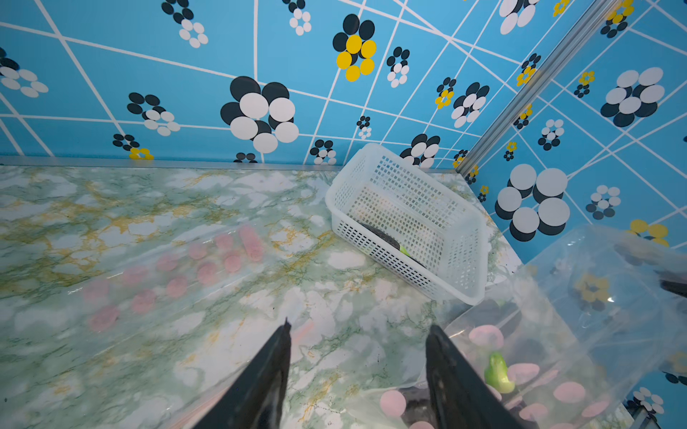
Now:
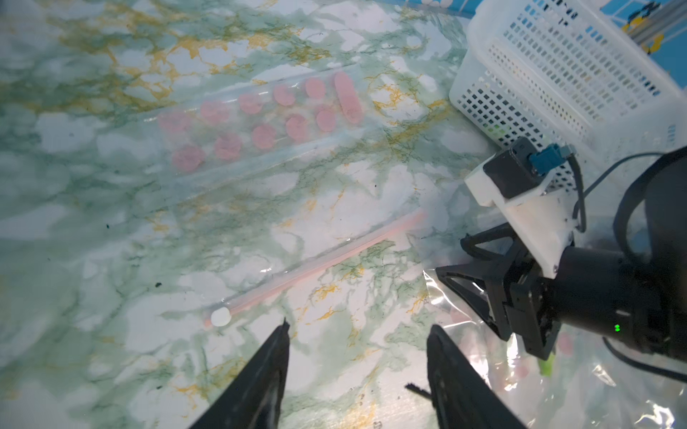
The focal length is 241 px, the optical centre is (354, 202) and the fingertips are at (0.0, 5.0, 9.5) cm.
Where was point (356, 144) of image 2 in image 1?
[257, 277]
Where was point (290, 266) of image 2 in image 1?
[190, 400]
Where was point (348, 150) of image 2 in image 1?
[250, 283]
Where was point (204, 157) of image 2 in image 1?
[119, 314]
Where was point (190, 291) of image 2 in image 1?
out of view
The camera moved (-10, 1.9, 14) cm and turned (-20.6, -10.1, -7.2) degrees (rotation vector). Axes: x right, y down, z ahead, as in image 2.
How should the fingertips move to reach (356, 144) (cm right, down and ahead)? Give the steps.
In image 1: (257, 277)
Lens distortion: small
With the camera's turn undone = (257, 277) rotated by (20.6, 10.1, 7.2) degrees = (304, 178)
Shift in x = 304 - 356 = -52 px
Pixels from centre = 304 - 354 = -50 px
Depth = (focal length × move right - pixels from centre × move ahead) / shift = (241 × (-10) - (-50) × 14) / (-52) = (-2410 - (-700)) / (-52) = -1710 / (-52) = 32.9 cm
Right of the camera ≈ 0.3 cm
Down from the camera ≈ -7.4 cm
Offset = (right, down, depth) - fingertips = (0.3, -7.4, 32.9) - (0.0, 5.0, 9.5) = (0.3, -12.4, 23.4) cm
Would the fingertips close on that exact spot? no
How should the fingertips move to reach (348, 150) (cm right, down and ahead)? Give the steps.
In image 1: (250, 283)
Lens distortion: small
With the camera's turn undone = (250, 283) rotated by (20.6, 10.1, 7.2) degrees = (298, 182)
Shift in x = 298 - 348 = -50 px
Pixels from centre = 298 - 354 = -56 px
Depth = (focal length × move right - pixels from centre × move ahead) / shift = (241 × (-10) - (-56) × 14) / (-50) = (-2410 - (-784)) / (-50) = -1626 / (-50) = 32.5 cm
Right of the camera ≈ -0.8 cm
Down from the camera ≈ -6.6 cm
Offset = (right, down, depth) - fingertips = (-0.8, -6.6, 32.5) - (0.0, 5.0, 9.5) = (-0.8, -11.6, 23.0) cm
Would the fingertips close on that exact spot? no
